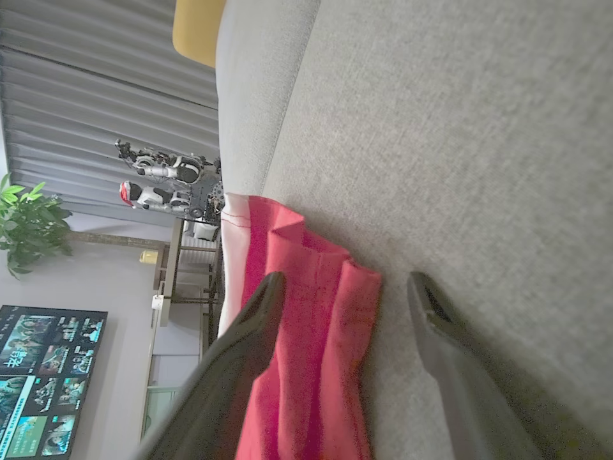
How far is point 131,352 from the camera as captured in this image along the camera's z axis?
2.563 meters

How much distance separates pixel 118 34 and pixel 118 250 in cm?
199.4

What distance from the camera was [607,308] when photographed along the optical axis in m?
0.048

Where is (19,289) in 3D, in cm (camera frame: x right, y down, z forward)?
(-235.8, 49.0, 274.6)

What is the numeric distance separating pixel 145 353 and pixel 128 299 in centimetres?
61.1

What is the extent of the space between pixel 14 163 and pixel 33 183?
0.782 feet

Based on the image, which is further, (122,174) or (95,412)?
(122,174)

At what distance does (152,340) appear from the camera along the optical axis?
235.2 centimetres

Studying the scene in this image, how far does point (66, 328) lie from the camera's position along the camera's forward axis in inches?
99.59

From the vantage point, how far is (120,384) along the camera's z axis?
232.9 centimetres

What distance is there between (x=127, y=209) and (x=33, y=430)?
2487 millimetres

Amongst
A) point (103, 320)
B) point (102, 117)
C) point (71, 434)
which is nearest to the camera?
point (71, 434)

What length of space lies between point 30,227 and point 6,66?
142.6 cm

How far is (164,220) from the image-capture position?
4.026 meters

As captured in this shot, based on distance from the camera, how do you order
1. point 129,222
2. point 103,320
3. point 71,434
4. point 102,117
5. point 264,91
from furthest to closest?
point 129,222
point 102,117
point 103,320
point 71,434
point 264,91

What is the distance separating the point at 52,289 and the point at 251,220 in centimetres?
343.2

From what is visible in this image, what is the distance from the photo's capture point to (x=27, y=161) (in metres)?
3.440

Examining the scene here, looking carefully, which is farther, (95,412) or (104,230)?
(104,230)

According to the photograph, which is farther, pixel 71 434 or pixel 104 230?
pixel 104 230

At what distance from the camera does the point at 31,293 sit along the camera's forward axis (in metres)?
2.741

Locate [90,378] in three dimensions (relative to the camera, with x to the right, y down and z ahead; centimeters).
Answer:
(-151.7, 104.9, 227.5)

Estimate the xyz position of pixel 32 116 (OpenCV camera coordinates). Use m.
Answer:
(-2.571, -1.062, 3.239)

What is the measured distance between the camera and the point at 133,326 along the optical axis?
276.0 centimetres
